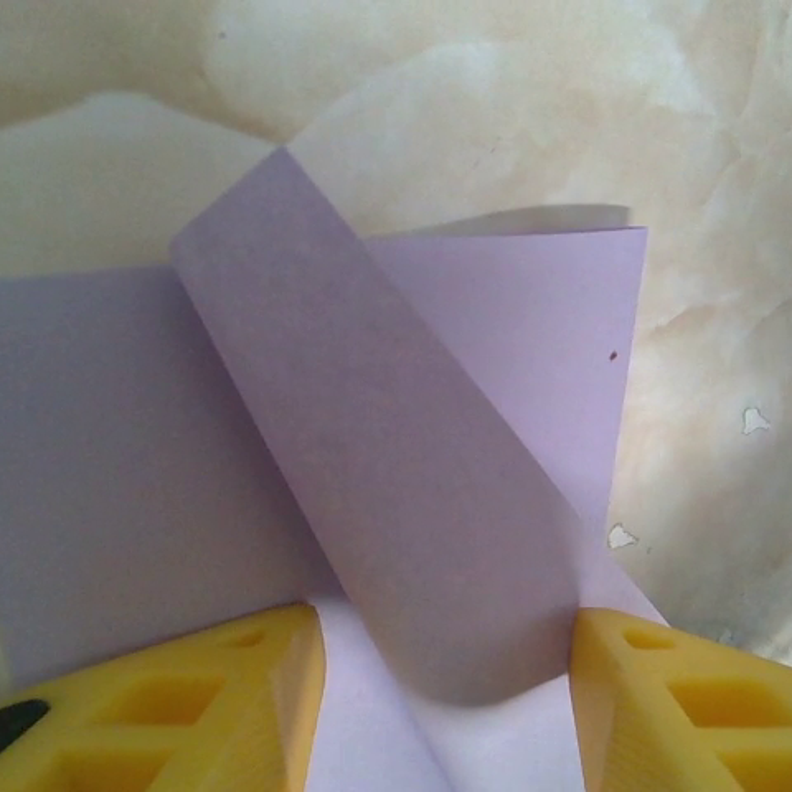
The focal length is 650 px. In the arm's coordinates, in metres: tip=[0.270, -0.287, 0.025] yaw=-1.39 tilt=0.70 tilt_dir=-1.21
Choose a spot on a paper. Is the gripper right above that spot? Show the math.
Paper: at (414, 495)
Going straight down, the gripper lands at: (443, 638)
Error right in the image ≈ -0.007 m
Error up in the image ≈ 0.026 m
Image right, in the arm's axes = (cos(yaw), sin(yaw)) = (cos(-1.39), sin(-1.39)) = (0.180, -0.984)
Image up, in the arm's axes = (-sin(yaw), cos(yaw)) = (0.984, 0.180)
Move = error right * image right + error up * image up = -0.007 * (0.180, -0.984) + 0.026 * (0.984, 0.180) = (0.024, 0.012) m
New position = tip + move = (0.270, -0.287) + (0.024, 0.012) = (0.294, -0.275) m
Length of the move = sqrt(0.024^2 + 0.012^2) = 0.027 m
Lined up (within 0.02 m)? 0.027 >= 0.02, so no
